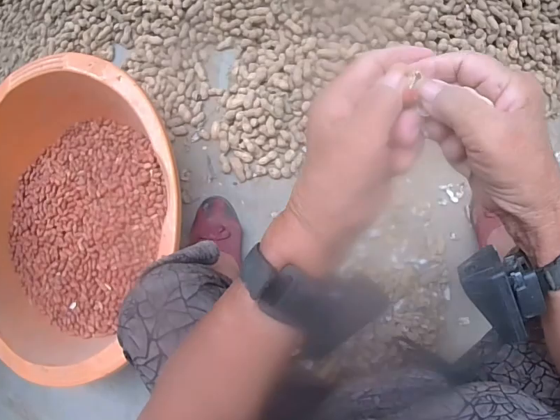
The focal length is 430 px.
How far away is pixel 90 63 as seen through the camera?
60.3 centimetres

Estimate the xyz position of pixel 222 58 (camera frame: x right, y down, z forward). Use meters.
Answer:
(-0.122, -0.288, 0.795)

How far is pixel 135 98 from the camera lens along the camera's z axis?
59.0cm

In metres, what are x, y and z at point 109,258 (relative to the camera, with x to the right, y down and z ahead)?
(-0.300, 0.085, 0.704)

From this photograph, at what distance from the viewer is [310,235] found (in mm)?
242

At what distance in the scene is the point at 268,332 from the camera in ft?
0.827

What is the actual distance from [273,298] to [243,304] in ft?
0.064

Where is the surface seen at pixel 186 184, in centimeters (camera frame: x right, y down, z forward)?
(-17.0, -4.4, 76.2)

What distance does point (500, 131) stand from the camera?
0.204m

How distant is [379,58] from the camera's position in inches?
9.95

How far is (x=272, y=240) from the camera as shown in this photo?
251 millimetres

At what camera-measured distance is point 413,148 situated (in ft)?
0.781

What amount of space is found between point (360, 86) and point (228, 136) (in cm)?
52.7

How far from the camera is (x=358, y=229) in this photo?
248mm

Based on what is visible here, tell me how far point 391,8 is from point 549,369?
613 millimetres
